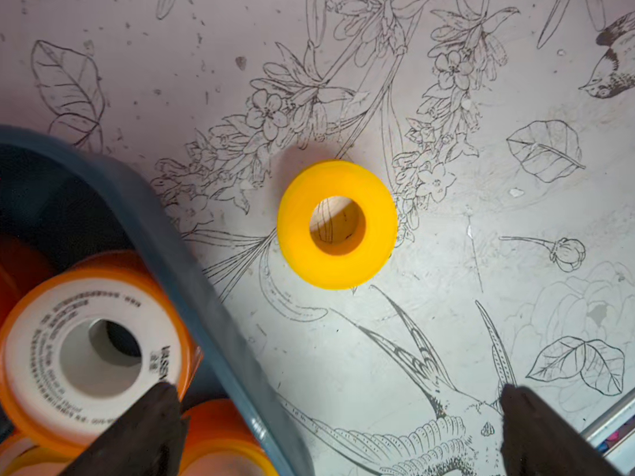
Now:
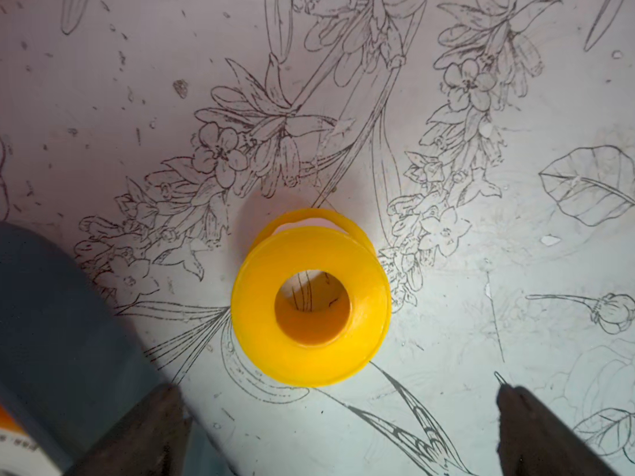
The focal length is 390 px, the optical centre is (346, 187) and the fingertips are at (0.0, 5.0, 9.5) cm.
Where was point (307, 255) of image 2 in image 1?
[337, 184]
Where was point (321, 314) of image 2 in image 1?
[340, 244]
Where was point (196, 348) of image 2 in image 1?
[239, 271]
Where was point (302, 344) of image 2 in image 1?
[332, 255]
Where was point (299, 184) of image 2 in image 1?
[326, 140]
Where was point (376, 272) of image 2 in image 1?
[388, 204]
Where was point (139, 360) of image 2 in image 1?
[200, 276]
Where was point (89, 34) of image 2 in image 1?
[176, 20]
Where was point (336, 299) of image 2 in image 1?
[351, 234]
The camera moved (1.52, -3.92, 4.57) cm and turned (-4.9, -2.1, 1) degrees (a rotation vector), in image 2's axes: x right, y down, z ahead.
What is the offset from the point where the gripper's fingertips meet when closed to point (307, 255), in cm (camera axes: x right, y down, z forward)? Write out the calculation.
Match in image 1: (337, 184)
Lens distortion: small
Without the rotation = (337, 184) rotated by (4.9, 2.1, -1) degrees = (351, 151)
Parallax in y = 151 − 255 = -104 px
Pixels from centre = 151 − 187 = -36 px
Depth = (focal length × move down − pixels from centre × move ahead) ÷ parallax = (390 × (-3.92) − (-36) × 4.57) ÷ (-104) = (-1528.8 − (-164.52)) ÷ (-104) = -1364.28 ÷ (-104) = 13.1 cm
Right of the camera ≈ -1.3 cm
Down from the camera ≈ 2.1 cm
Offset = (right, down, depth) − fingertips = (-1.3, 2.1, 13.1) − (0.0, 5.0, 9.5) = (-1.3, -2.9, 3.6) cm
Between the fingers? no
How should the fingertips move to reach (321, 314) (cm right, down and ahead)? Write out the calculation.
Match in image 1: (340, 244)
Lens distortion: small
Without the rotation = (340, 244) rotated by (4.9, 2.1, -1) degrees = (355, 210)
Parallax in y = 210 − 314 = -104 px
Pixels from centre = 210 − 187 = 23 px
Depth = (focal length × move down − pixels from centre × move ahead) ÷ parallax = (390 × (-3.92) − 23 × 4.57) ÷ (-104) = (-1528.8 − 105.11) ÷ (-104) = -1633.91 ÷ (-104) = 15.7 cm
Right of the camera ≈ -1.0 cm
Down from the camera ≈ 4.8 cm
Offset = (right, down, depth) − fingertips = (-1.0, 4.8, 15.7) − (0.0, 5.0, 9.5) = (-1.0, -0.2, 6.2) cm
Between the fingers? no
